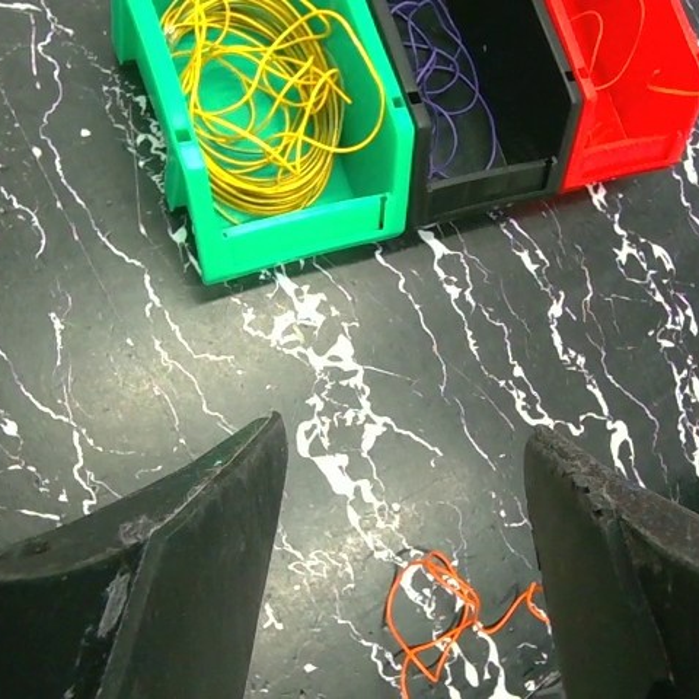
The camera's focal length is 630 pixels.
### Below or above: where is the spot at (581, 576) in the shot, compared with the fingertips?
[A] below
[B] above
A

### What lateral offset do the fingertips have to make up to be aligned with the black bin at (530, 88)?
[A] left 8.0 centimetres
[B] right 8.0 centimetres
B

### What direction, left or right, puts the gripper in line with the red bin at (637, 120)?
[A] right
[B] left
A

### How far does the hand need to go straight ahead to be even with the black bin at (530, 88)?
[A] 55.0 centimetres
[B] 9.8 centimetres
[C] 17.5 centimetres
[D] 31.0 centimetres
D

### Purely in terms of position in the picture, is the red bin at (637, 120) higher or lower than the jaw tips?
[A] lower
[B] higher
B

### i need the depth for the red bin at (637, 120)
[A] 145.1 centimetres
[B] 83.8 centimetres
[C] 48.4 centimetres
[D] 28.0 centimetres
C

